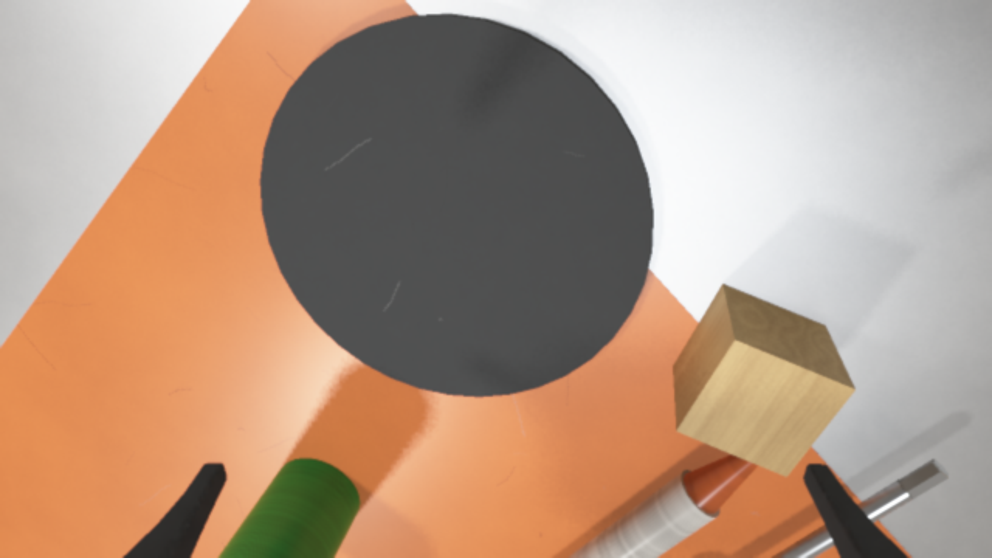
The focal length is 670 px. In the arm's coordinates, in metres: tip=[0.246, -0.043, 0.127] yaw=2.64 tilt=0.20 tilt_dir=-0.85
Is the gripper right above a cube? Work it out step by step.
Cube: pixel (758, 380)
Where the gripper would land: (551, 321)
Error right in the image ≈ 0.048 m
Error up in the image ≈ 0.004 m
Image right, in the arm's axes = (cos(yaw), sin(yaw)) = (cos(2.64), sin(2.64)) = (-0.877, 0.481)
Image up, in the arm's axes = (-sin(yaw), cos(yaw)) = (-0.481, -0.877)
Move = error right * image right + error up * image up = 0.048 * (-0.877, 0.481) + 0.004 * (-0.481, -0.877) = (-0.044, 0.020) m
Goal = tip + move = (0.246, -0.043) + (-0.044, 0.020) = (0.202, -0.023) m
Distance to move = sqrt((-0.044)^2 + 0.020^2) = 0.048 m
Lined up (within 0.02 m)? 0.048 >= 0.02, so no
